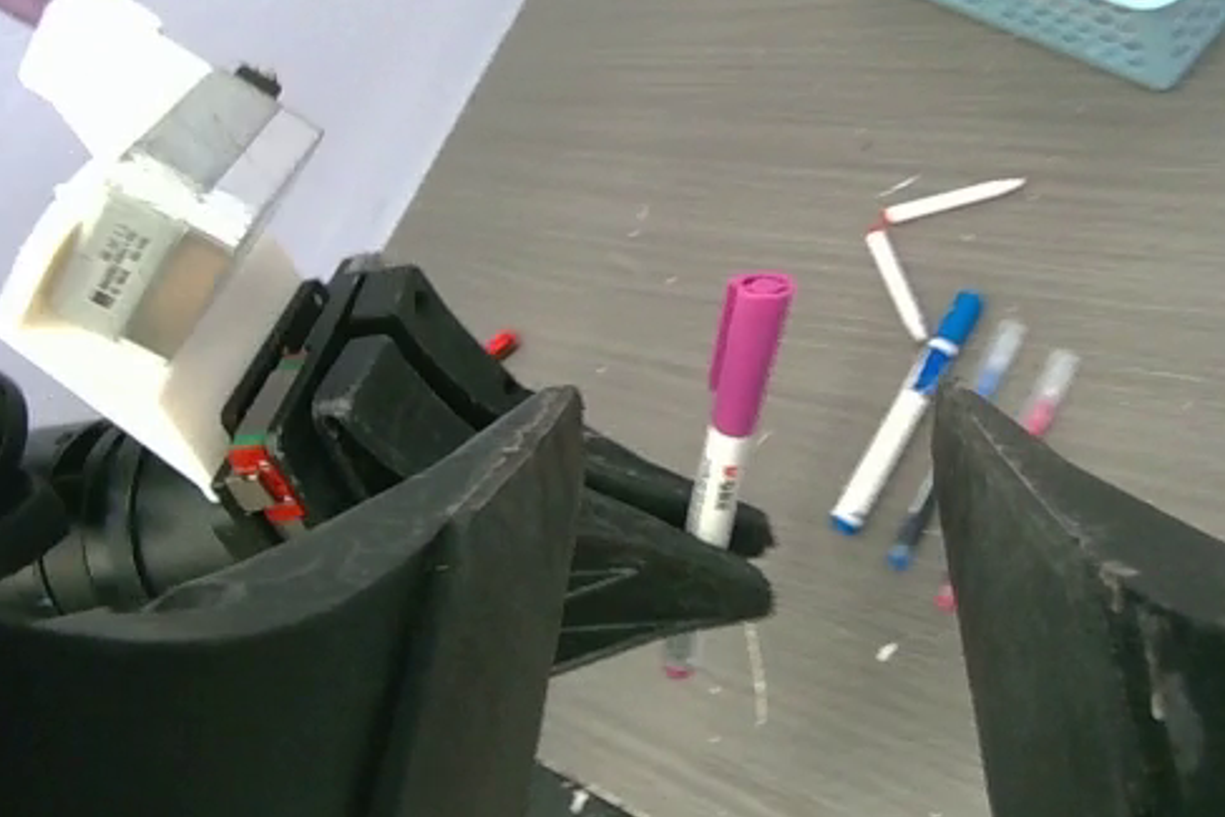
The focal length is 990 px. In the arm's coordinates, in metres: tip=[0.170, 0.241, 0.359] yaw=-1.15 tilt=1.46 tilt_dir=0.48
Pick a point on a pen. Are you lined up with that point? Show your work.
Pen: pixel (886, 448)
Where the gripper would land, going straight down: (1116, 734)
Error right in the image ~ -0.087 m
Error up in the image ~ 0.140 m
Image right, in the arm's axes = (cos(yaw), sin(yaw)) = (cos(-1.15), sin(-1.15)) = (0.408, -0.913)
Image up, in the arm's axes = (-sin(yaw), cos(yaw)) = (0.913, 0.408)
Move = error right * image right + error up * image up = -0.087 * (0.408, -0.913) + 0.140 * (0.913, 0.408) = (0.092, 0.137) m
New position = tip + move = (0.170, 0.241) + (0.092, 0.137) = (0.262, 0.378) m
Length of the move = sqrt(0.092**2 + 0.137**2) = 0.165 m
Lined up (within 0.02 m)? 0.165 >= 0.02, so no
